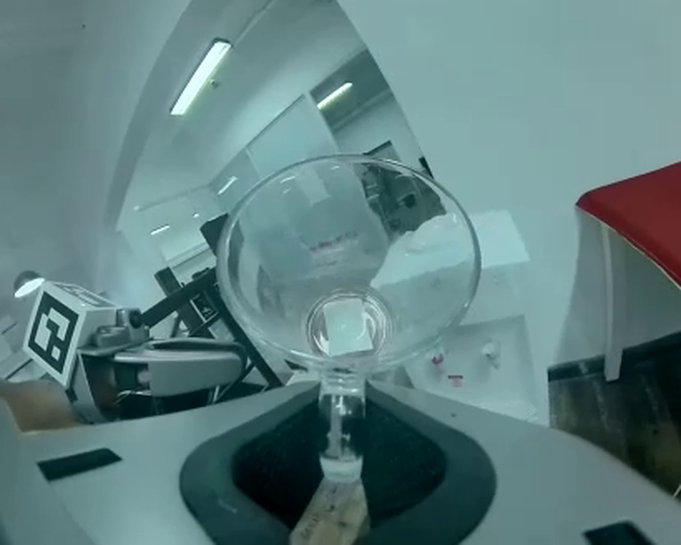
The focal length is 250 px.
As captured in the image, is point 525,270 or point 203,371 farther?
point 525,270

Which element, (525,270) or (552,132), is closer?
(525,270)

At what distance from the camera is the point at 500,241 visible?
0.390m

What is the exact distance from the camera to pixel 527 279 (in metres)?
0.327

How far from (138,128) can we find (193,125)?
7.293 feet

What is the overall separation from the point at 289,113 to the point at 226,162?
1321 mm

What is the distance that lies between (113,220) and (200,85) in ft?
6.132

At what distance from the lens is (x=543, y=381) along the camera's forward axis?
399 mm

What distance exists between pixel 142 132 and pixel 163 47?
795 mm

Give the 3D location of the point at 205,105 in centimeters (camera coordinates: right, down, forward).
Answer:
(-188.5, -229.0, 280.3)

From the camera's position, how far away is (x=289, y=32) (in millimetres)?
2086

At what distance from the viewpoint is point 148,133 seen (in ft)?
4.864

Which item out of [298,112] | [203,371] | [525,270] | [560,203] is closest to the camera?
[203,371]

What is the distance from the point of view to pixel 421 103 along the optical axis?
0.627 metres

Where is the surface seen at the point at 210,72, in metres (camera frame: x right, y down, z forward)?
(-1.404, -2.121, 2.037)

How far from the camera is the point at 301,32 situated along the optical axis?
6.785 ft

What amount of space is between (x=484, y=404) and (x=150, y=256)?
4042 millimetres

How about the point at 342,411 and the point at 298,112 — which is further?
the point at 298,112

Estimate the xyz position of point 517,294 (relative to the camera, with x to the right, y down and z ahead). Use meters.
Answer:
(0.274, 0.038, 0.344)

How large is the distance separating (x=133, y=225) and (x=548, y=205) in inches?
169.82

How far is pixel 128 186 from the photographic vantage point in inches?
77.22

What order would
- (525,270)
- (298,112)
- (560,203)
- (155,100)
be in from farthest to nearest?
(298,112)
(155,100)
(560,203)
(525,270)

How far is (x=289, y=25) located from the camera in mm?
2031
